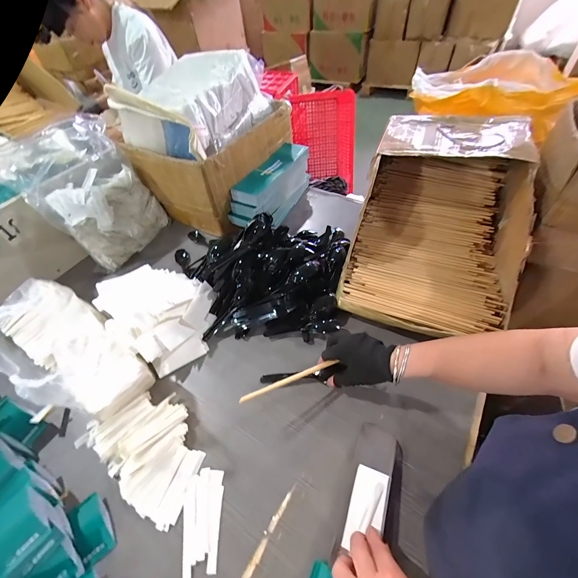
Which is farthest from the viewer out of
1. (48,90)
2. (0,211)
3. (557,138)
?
(48,90)

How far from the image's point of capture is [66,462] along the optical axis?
17.70 inches

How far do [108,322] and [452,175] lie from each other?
0.800m

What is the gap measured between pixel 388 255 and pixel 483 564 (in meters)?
0.491

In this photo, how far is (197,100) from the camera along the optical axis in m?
0.607

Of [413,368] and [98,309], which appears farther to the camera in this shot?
[98,309]

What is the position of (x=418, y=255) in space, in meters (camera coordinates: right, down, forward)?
(0.281, -0.073, 0.603)

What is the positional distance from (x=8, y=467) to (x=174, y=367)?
0.247 meters

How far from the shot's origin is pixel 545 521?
7.79 inches

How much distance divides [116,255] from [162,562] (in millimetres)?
631

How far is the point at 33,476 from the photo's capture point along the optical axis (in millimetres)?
394

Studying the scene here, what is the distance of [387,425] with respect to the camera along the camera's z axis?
1.464 ft

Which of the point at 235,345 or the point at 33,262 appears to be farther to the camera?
the point at 33,262

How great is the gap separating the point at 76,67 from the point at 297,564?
8.905 feet

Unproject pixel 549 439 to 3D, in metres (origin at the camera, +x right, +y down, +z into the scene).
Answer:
(0.208, 0.120, 0.221)

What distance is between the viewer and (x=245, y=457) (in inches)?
17.20

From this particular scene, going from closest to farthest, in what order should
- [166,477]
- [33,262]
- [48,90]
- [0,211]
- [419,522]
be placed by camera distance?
[419,522]
[166,477]
[0,211]
[33,262]
[48,90]

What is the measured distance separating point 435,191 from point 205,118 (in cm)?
55.6

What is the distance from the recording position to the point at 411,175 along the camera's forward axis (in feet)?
2.161

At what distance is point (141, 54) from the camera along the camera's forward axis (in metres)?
1.014

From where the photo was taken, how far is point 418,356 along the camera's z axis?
411 millimetres

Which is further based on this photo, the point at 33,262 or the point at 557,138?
the point at 33,262

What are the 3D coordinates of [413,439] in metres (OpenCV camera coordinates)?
(0.195, 0.235, 0.432)
